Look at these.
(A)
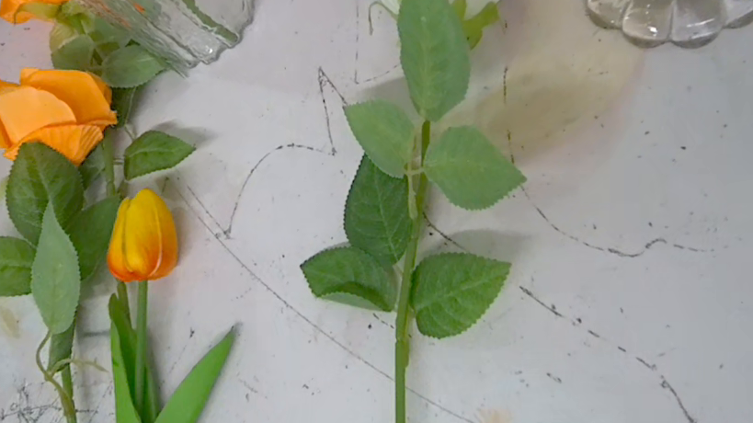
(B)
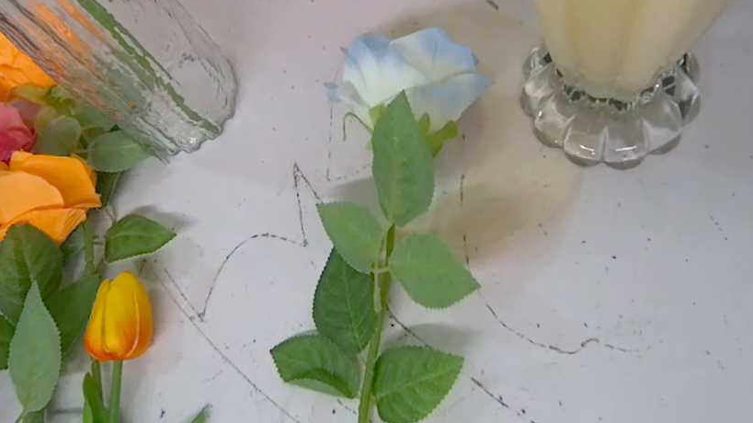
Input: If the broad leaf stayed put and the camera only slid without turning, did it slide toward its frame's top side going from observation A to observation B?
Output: Yes
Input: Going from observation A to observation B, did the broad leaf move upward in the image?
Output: No
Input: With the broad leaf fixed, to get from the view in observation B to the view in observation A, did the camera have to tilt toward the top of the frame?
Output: No
